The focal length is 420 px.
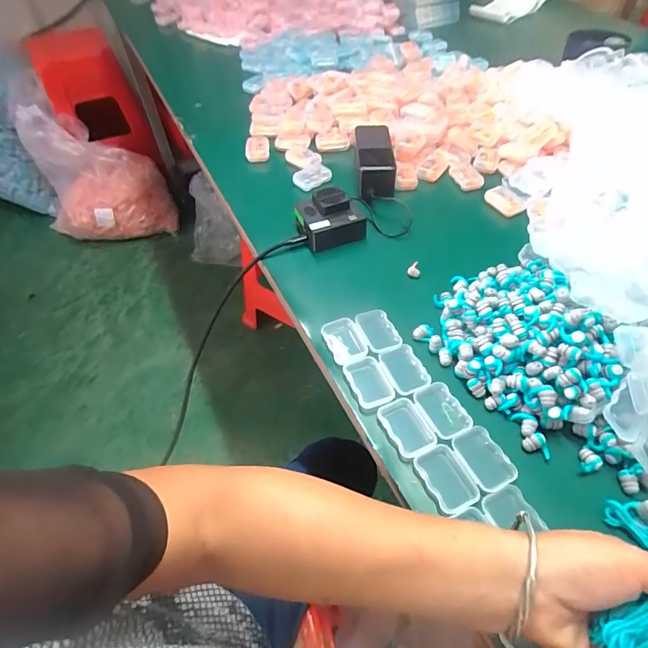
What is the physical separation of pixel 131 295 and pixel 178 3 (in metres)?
0.952

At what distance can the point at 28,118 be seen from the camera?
5.801ft

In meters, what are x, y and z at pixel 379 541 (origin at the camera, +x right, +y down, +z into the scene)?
(0.033, 0.130, 0.246)

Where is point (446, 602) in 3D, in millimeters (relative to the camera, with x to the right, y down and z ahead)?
(70, 159, 232)

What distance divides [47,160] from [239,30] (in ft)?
3.790

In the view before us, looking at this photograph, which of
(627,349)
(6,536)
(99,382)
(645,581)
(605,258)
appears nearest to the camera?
(6,536)

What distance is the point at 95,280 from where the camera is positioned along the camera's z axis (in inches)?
66.99

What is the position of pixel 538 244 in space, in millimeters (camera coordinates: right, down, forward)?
(268, -99, 522)

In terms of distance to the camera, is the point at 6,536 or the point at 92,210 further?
the point at 92,210

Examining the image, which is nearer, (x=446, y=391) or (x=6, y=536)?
(x=6, y=536)

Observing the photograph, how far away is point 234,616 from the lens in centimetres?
38.3

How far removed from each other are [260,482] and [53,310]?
1604 millimetres

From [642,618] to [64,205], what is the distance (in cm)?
207.2

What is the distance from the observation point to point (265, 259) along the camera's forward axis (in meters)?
0.551

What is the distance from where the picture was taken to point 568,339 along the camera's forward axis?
37.0 cm

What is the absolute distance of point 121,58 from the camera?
1.943m

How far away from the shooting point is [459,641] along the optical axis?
75.1 centimetres

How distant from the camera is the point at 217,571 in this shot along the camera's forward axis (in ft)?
0.859

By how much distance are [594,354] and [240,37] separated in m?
1.117

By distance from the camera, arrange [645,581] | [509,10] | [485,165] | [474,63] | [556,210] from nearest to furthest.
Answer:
[645,581]
[556,210]
[485,165]
[474,63]
[509,10]

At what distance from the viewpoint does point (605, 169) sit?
602 millimetres

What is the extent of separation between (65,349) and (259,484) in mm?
1462
